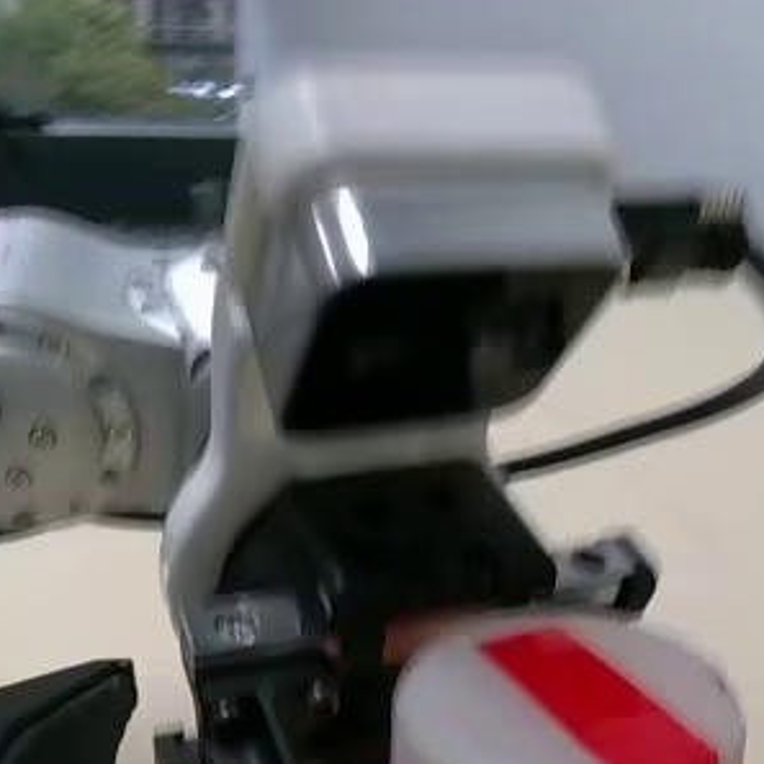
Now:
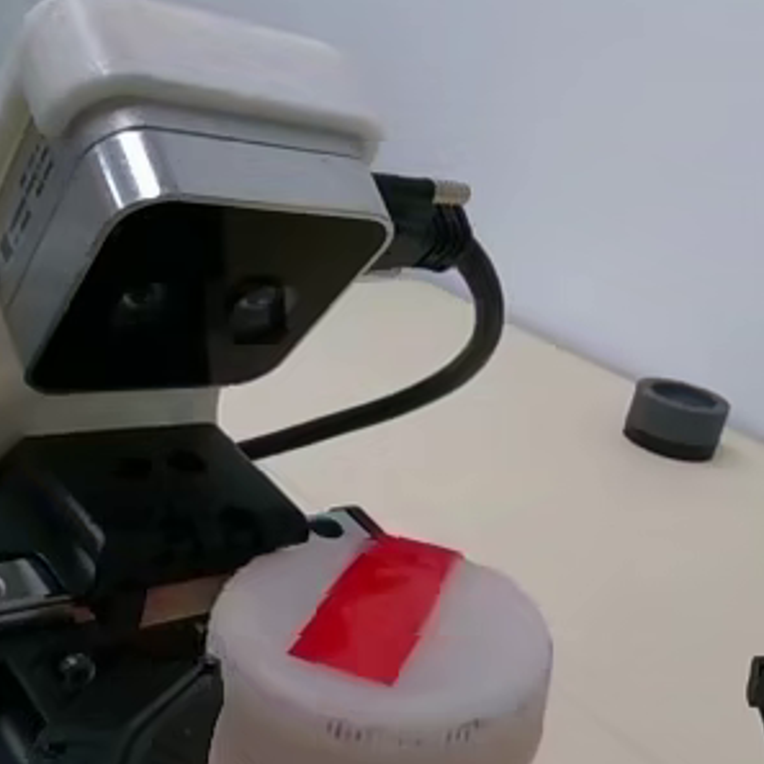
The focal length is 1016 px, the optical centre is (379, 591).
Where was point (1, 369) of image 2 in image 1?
[263, 421]
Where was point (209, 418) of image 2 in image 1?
[471, 450]
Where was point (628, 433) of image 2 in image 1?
out of view
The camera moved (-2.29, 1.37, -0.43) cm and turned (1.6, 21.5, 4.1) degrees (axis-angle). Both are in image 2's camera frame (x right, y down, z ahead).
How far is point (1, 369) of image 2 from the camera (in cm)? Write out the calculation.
Match in image 1: (263, 421)
Lens distortion: small
Without the rotation = (263, 421) rotated by (-1.6, -21.5, -4.1) degrees = (-173, 455)
Disparity in x = -173 - 1 = -174 px
Pixels from centre = -173 - 379 = -552 px
Depth = (focal length * move right - pixels from centre * move ahead) / disparity = (1016 * (-2.29) - (-552) * (-0.43)) / (-174) = (-2326.64 - 237.36) / (-174) = -2564 / (-174) = 14.7 cm
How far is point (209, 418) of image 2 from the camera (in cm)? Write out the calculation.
Match in image 1: (471, 450)
Lens distortion: small
Without the rotation = (471, 450) rotated by (-1.6, -21.5, -4.1) degrees = (72, 482)
Disparity in x = 72 - 209 = -137 px
Pixels from centre = 72 - 379 = -307 px
Depth = (focal length * move right - pixels from centre * move ahead) / disparity = (1016 * (-2.29) - (-307) * (-0.43)) / (-137) = (-2326.64 - 132.01) / (-137) = -2458.65 / (-137) = 17.9 cm
